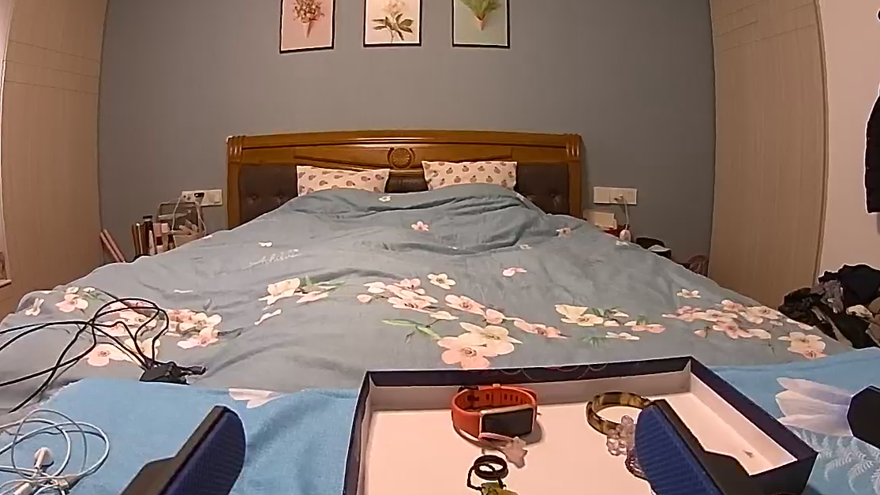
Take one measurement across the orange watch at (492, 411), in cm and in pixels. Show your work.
Real size ≈ 6.3 cm
Edge pixels: (451, 414), (537, 408)
Apparent size = √((537 - 451)² + (414 - 408)²) = 86 px
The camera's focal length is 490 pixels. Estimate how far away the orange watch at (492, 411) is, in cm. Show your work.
Distance = focal length · real size / apparent size = 490 · 6.3 / 86 = 35.9 cm
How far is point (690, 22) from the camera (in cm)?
226.2
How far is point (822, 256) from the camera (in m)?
1.61
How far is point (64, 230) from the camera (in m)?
2.06
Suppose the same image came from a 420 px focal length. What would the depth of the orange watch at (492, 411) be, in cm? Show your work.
Distance = focal length · real size / apparent size = 420 · 6.3 / 86 = 30.8 cm
